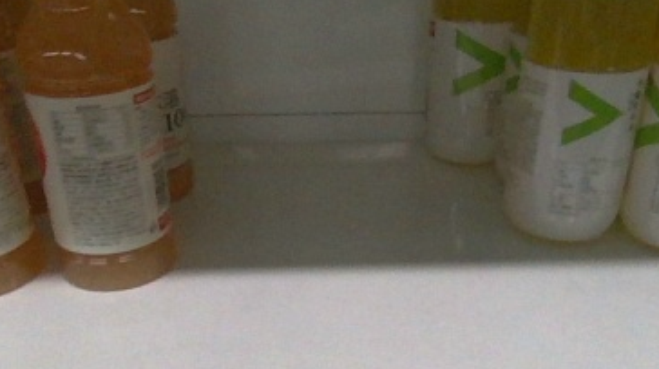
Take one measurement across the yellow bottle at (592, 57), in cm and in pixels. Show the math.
Physical size ≈ 6.1 cm
Endpoints: (529, 44), (647, 70)
Size in the image = √((647 − 529)² + (70 − 44)²) = 121 px
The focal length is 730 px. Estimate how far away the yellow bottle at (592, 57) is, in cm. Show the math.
Depth = focal length × physical size ÷ size in the image = 730 × 6.1 ÷ 121 = 36.8 cm
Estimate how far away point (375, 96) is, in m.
0.548
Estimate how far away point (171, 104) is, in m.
0.449
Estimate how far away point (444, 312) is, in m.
0.364
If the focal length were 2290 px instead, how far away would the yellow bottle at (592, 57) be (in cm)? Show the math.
Depth = focal length × physical size ÷ size in the image = 2290 × 6.1 ÷ 121 = 115.4 cm
